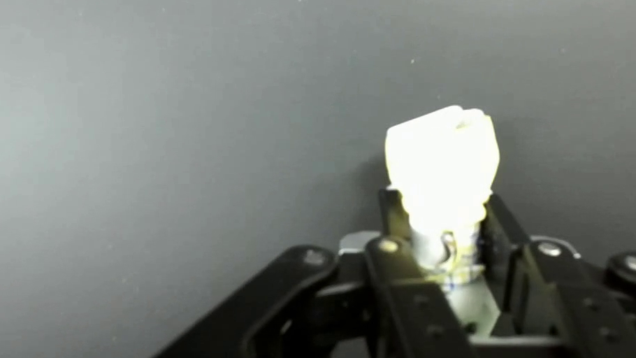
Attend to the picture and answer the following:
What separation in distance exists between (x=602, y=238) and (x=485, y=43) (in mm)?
86

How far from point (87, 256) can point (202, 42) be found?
0.307 feet

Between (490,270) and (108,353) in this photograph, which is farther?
(108,353)

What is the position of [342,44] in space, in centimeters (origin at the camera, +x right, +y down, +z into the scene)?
(0.9, -5.0, 19.0)

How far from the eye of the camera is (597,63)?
0.183 m

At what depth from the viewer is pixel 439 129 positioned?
0.170 metres

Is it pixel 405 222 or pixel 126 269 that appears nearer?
pixel 405 222

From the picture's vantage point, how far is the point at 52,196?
20.4 cm

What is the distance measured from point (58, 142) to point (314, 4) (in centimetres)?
11.0

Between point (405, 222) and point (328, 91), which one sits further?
point (328, 91)

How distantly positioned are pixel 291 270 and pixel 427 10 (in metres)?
0.119

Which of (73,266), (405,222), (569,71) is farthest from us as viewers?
(73,266)

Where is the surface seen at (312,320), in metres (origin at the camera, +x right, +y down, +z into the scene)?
(-0.001, 0.032, 0.118)

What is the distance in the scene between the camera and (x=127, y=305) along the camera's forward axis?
8.07 inches

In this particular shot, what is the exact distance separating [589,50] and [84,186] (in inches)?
7.76

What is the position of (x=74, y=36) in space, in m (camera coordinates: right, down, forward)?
(-0.091, -0.054, 0.198)

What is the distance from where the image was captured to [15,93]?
20.1 cm

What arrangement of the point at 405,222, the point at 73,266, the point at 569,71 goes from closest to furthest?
the point at 405,222 < the point at 569,71 < the point at 73,266

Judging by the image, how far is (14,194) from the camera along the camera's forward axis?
20.5 centimetres

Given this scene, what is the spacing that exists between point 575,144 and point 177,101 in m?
0.151

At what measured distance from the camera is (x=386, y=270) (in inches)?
4.48

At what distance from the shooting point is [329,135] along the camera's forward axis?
193 millimetres

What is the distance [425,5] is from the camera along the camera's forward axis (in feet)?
0.613
